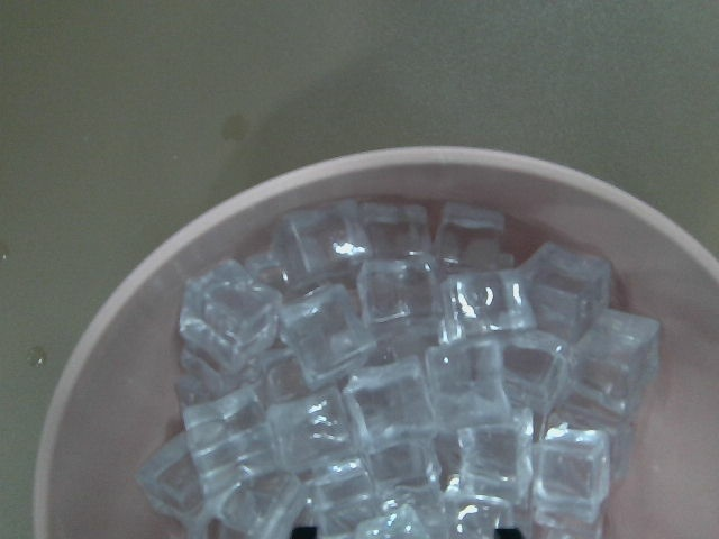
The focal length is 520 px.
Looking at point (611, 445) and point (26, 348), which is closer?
point (611, 445)

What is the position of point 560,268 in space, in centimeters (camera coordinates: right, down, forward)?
(6.1, 0.0, 16.0)

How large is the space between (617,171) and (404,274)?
4.53 inches

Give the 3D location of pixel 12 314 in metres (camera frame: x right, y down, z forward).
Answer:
(-0.149, 0.020, 0.222)

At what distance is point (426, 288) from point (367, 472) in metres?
0.062

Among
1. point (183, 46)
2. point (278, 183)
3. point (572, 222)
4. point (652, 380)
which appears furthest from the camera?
point (183, 46)

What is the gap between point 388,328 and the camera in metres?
0.163

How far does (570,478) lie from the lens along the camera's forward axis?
176 millimetres

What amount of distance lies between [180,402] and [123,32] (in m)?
0.145

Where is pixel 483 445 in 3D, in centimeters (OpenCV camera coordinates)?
(4.0, 5.8, 16.9)

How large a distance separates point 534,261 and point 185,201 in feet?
0.459

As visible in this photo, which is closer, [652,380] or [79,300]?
[652,380]

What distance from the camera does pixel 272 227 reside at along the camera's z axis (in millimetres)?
154

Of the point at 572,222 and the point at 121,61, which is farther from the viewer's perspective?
the point at 121,61

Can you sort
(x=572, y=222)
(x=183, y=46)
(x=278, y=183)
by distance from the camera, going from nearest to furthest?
(x=278, y=183)
(x=572, y=222)
(x=183, y=46)

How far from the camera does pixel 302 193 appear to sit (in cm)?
13.2

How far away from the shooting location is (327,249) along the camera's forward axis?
0.160m

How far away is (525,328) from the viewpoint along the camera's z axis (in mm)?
164

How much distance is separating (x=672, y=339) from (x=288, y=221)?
0.393 ft

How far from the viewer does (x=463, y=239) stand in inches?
6.41

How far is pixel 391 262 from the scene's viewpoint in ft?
0.535

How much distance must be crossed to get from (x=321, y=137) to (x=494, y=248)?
90 mm

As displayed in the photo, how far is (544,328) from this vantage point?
6.48 inches
